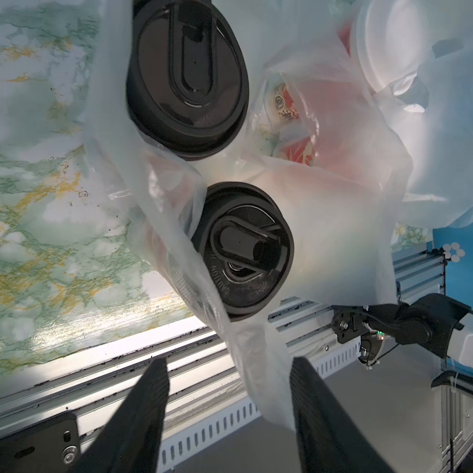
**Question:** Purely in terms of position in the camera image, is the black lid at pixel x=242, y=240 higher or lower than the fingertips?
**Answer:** In the camera image, the black lid at pixel x=242, y=240 appears higher than the fingertips.

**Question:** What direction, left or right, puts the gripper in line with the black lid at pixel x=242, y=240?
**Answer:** It's right for the black lid at pixel x=242, y=240.

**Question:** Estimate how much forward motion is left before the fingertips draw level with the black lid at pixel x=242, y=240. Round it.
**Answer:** That'd be 3 in.

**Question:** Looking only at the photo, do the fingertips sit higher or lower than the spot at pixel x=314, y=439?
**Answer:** The fingertips are higher in the photo.

